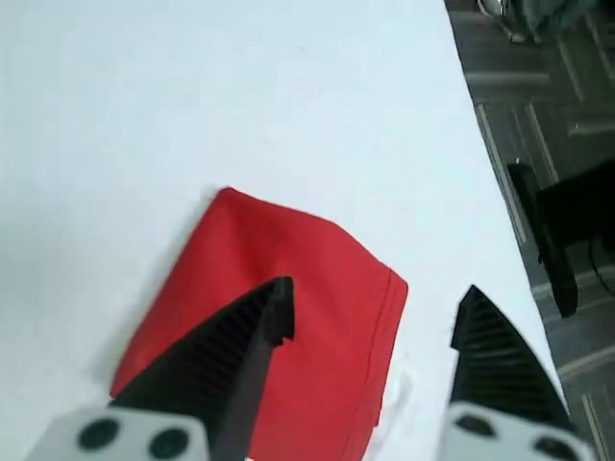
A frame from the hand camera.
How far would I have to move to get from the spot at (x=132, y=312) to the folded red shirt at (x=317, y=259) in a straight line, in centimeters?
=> 12.2 centimeters
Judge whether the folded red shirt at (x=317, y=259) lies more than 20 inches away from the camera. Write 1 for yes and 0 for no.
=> 0
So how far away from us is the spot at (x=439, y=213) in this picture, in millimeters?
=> 378 millimeters
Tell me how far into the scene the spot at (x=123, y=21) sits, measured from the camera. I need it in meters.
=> 0.320 meters
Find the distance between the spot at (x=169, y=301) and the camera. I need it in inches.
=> 10.6 inches
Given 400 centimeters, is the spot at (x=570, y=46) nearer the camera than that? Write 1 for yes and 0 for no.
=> 1
